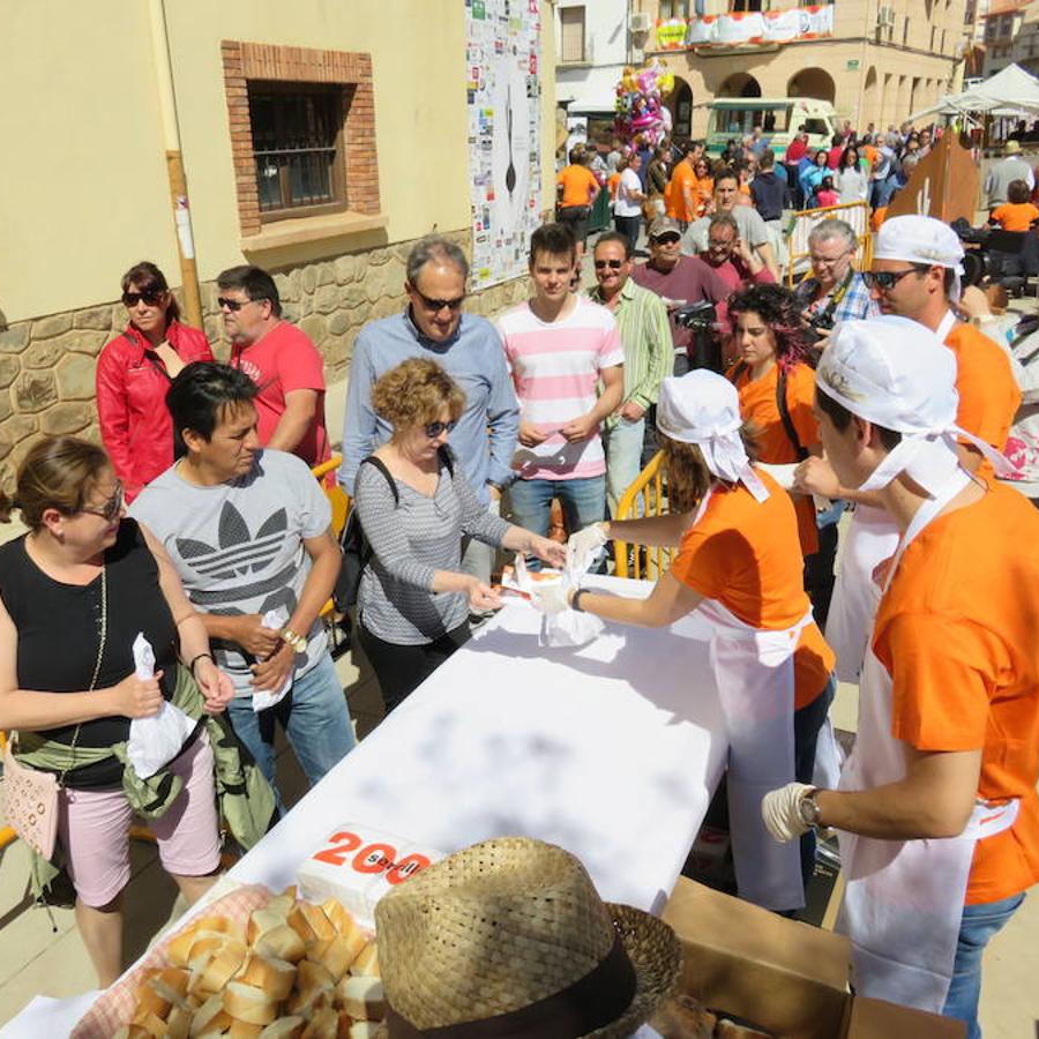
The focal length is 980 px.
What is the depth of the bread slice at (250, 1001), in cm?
172.4
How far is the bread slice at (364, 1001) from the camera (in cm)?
179.8
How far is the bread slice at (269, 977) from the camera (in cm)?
176.6
